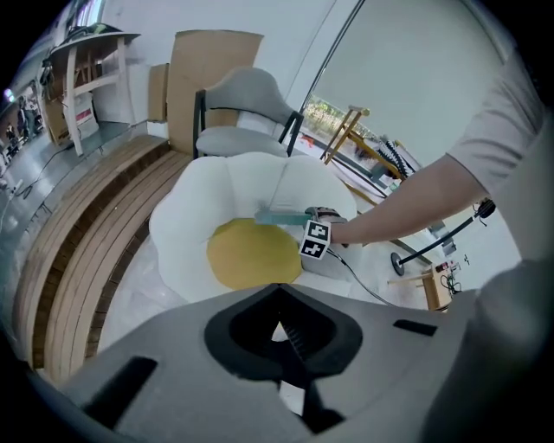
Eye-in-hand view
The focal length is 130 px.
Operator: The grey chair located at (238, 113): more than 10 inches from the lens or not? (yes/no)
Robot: yes
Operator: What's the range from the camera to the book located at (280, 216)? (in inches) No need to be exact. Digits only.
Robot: 18
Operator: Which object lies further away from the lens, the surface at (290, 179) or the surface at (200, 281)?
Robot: surface at (290, 179)
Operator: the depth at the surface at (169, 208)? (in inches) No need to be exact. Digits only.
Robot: 15
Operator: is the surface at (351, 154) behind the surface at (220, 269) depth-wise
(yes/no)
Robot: yes
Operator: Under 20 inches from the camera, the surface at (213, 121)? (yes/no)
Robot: no
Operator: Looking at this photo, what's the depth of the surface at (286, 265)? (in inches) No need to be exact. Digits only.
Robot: 21
